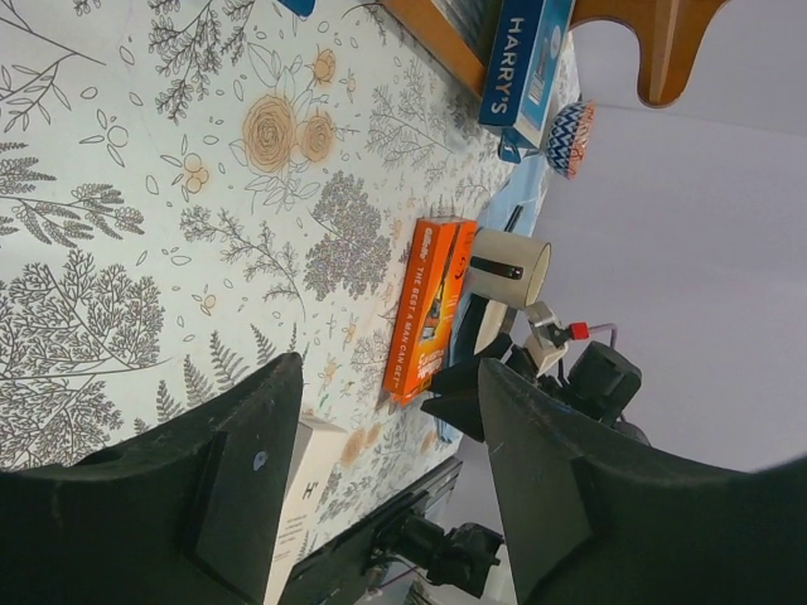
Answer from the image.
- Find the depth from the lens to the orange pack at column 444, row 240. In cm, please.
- ~46.4cm
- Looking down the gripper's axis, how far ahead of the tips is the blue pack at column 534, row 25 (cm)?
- ~34.2cm
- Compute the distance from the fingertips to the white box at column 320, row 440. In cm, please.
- ~21.6cm
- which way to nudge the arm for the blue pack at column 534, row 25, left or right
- right
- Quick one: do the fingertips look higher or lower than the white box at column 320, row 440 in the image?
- higher
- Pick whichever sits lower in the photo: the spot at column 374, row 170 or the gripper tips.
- the gripper tips
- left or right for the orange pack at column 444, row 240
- right
